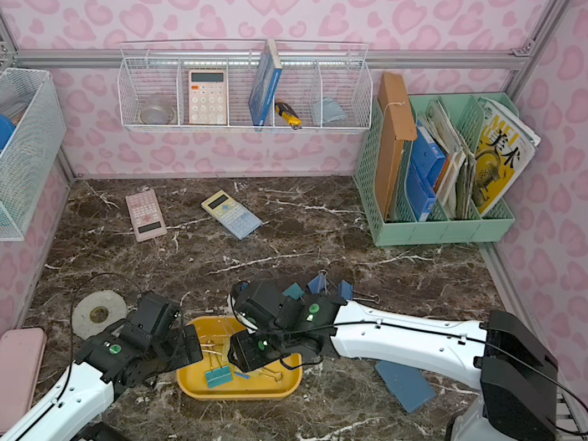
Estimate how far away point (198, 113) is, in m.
0.970
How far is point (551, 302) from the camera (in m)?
0.944
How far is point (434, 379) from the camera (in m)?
0.855
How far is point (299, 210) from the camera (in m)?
1.149
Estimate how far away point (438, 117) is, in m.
1.001
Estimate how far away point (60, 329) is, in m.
0.935
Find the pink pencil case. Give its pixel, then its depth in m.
(14, 370), 0.859 m
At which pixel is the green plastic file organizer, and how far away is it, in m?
(430, 169), 0.977 m
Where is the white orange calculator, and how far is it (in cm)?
(207, 88), 95.5 cm
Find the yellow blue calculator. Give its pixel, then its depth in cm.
(221, 204), 114.7 cm
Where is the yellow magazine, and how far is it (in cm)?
(506, 148), 99.3 cm
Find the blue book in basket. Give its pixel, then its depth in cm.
(264, 89), 90.5 cm
